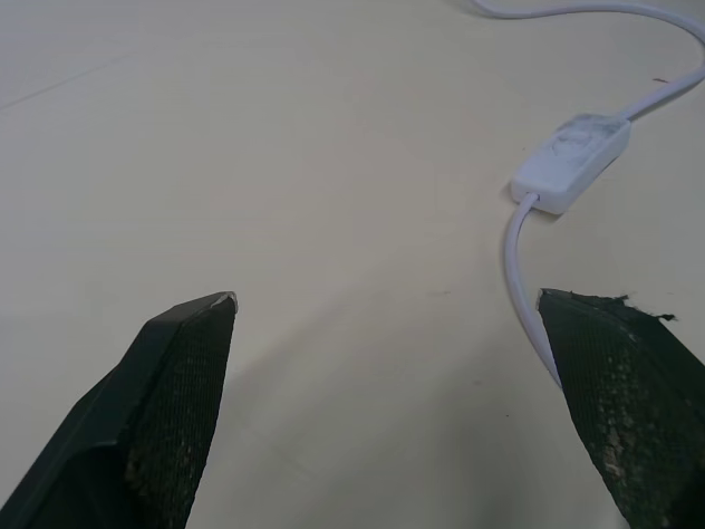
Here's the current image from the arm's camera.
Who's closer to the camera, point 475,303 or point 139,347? point 139,347
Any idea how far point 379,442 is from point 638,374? 3.1 inches
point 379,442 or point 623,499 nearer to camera point 623,499
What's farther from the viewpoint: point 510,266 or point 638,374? point 510,266
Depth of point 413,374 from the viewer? 5.7 inches
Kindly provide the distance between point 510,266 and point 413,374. 2.4 inches
